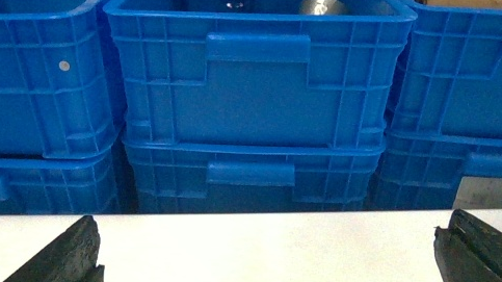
**teleop check: sideways distance from claw to the blue box at (274, 76) in cm?**
Close to 3.3 cm to the right.

**remaining end effector advance to the blue box at (274, 76) in cm?**
Looks like 33.3 cm.

